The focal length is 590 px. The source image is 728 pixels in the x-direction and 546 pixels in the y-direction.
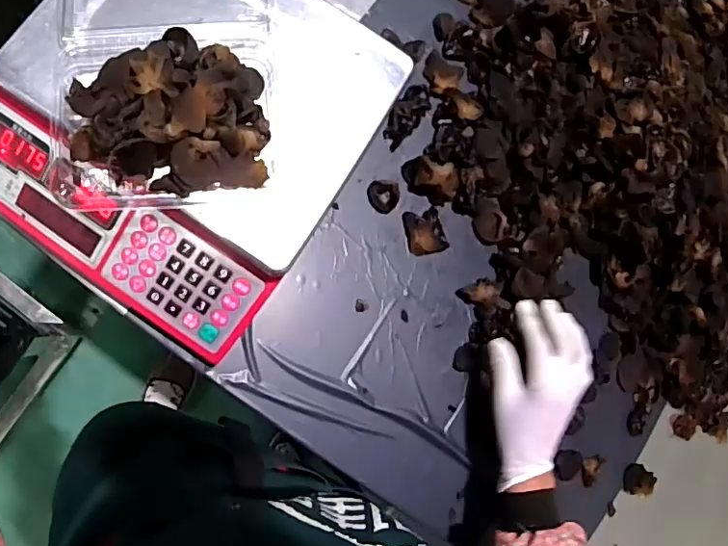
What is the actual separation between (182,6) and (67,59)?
4.14 inches

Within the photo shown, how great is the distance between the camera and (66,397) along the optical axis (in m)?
1.151

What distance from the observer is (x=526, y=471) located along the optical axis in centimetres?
49.5

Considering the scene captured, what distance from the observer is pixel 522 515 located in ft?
1.929

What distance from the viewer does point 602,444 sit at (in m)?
0.631

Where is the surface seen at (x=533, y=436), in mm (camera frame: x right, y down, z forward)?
(157, 143, 499)

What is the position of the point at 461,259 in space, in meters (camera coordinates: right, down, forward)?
(0.100, -0.012, 0.594)

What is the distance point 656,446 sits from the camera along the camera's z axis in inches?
25.81

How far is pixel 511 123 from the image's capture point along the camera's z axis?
0.596 m

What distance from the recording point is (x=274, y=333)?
21.05 inches

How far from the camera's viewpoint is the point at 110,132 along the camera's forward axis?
1.193 feet

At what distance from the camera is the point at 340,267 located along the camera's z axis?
55.4 centimetres

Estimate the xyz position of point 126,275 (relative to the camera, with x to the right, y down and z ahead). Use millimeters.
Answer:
(-193, 3, 454)
